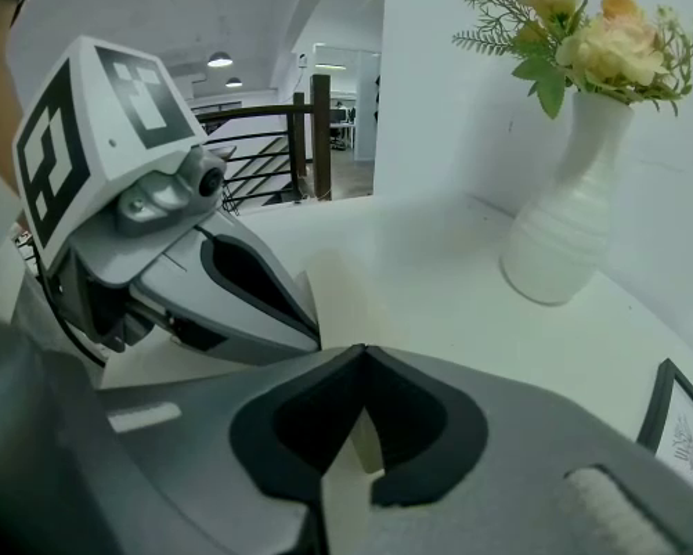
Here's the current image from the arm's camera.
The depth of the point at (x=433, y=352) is 14.8 cm.
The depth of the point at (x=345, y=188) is 256.3 cm.
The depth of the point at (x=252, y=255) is 12.4 cm.
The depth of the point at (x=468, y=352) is 14.4 cm.
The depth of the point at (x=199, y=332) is 8.3 cm.
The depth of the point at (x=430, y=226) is 29.0 cm.
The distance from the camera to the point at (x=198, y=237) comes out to 9.8 cm.
